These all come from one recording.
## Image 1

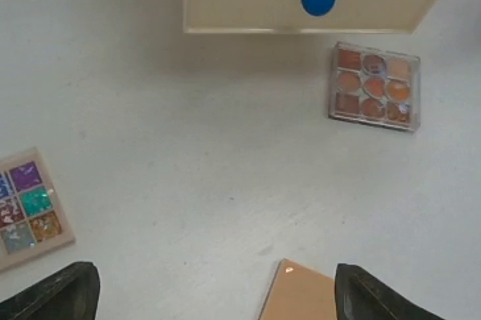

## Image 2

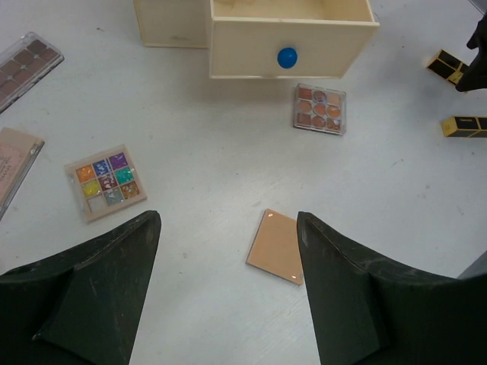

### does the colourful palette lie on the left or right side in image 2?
left

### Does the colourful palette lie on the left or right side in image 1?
left

